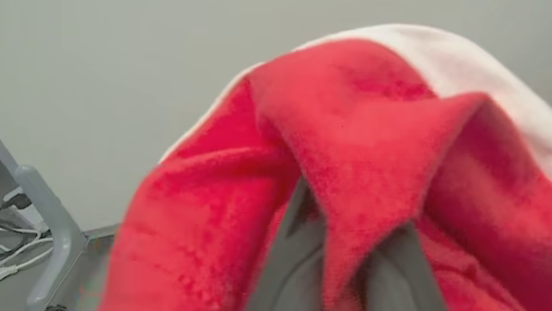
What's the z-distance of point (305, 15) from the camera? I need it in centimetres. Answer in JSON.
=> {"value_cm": 69.3}
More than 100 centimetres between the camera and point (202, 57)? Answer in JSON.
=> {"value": false}
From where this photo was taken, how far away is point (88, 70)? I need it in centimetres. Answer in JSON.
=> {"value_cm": 78.2}
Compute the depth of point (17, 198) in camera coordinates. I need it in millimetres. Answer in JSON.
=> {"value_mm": 1289}
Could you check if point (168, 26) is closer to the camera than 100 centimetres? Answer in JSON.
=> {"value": true}
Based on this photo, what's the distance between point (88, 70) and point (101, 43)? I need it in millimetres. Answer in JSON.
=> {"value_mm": 54}
